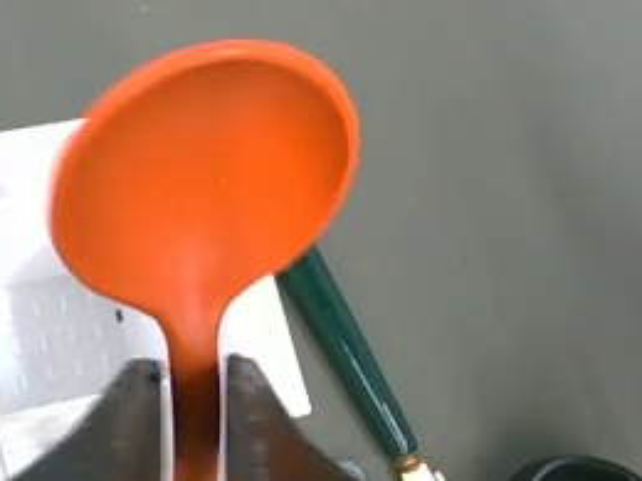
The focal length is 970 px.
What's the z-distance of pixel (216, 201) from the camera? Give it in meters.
0.128m
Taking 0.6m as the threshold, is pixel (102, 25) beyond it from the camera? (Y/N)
N
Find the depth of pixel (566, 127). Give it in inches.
13.7in
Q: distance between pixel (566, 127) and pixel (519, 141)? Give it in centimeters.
2.0cm
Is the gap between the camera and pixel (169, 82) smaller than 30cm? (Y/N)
Y
